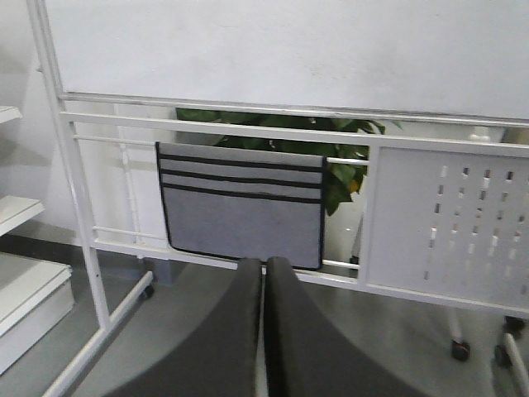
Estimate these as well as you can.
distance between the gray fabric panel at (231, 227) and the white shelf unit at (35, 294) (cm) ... 77.8
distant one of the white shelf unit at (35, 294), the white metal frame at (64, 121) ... white shelf unit
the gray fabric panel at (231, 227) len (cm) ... 38.6
